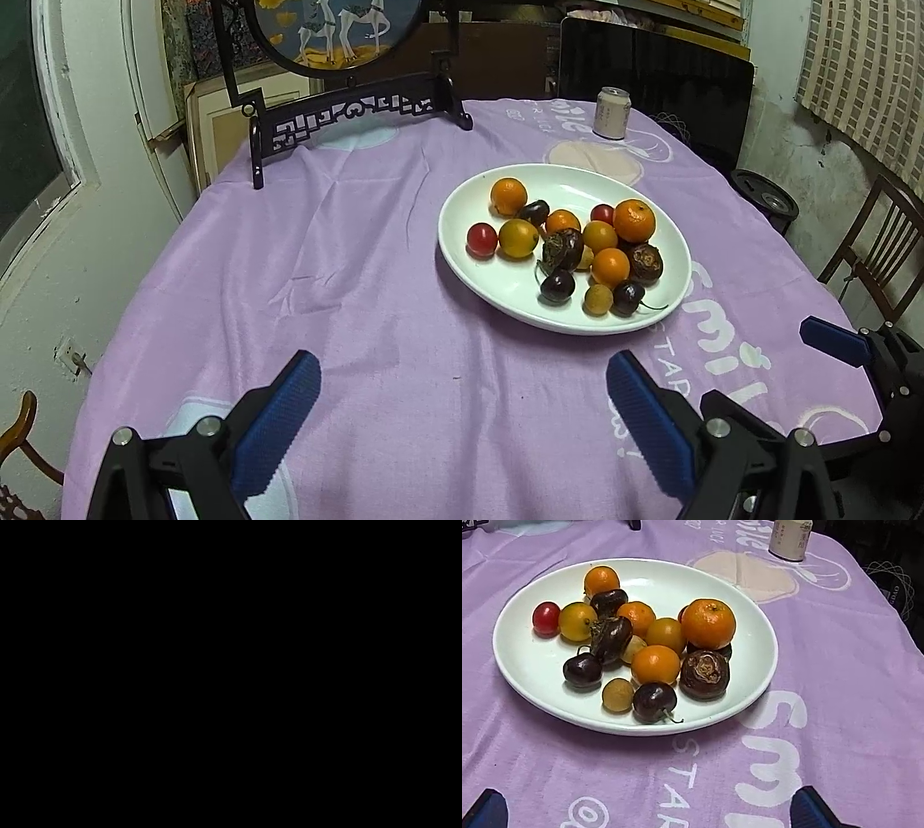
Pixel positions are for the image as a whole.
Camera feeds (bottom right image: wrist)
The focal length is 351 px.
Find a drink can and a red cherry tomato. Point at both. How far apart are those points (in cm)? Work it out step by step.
Drink can: pixel (791, 534), depth ≈ 49.9 cm
Red cherry tomato: pixel (546, 618), depth ≈ 31.2 cm
Gap across the image ≈ 37.9 cm
Depth gap = 49.9 − 31.2 = 18.7 cm
Total distance = √(gap across the image² + depth gap²) = √(37.9² + 18.7²) = 42.3 cm
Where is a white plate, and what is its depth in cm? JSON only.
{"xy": [520, 657], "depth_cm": 29.0}
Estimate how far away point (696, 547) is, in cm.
52.8
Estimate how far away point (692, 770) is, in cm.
24.1
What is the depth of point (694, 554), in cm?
50.8
